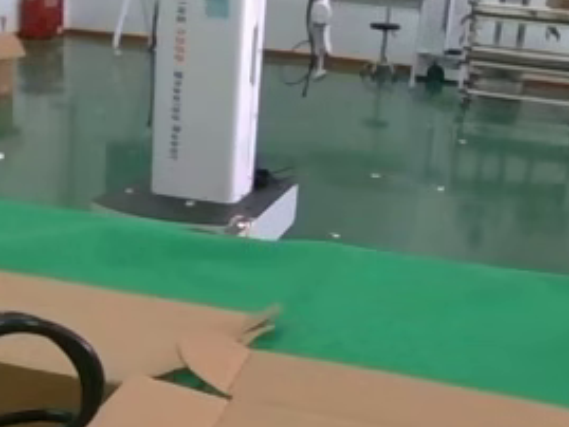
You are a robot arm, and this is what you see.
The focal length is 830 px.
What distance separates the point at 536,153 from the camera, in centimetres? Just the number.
492.2

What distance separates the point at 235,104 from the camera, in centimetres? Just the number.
256.8

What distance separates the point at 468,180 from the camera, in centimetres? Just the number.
426.8

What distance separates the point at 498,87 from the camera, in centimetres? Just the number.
638.2

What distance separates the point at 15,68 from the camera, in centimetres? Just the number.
624.9

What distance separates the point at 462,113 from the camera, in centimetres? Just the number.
584.0

